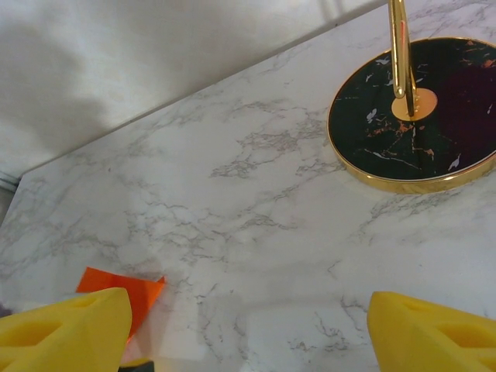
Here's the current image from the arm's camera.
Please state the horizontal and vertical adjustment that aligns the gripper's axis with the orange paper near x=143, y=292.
In gripper coordinates, pointing the fingers straight at the orange paper near x=143, y=292 calls for a shift of 12.3 centimetres to the left and 18.3 centimetres down.
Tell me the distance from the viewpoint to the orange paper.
It's about 35.0 centimetres away.
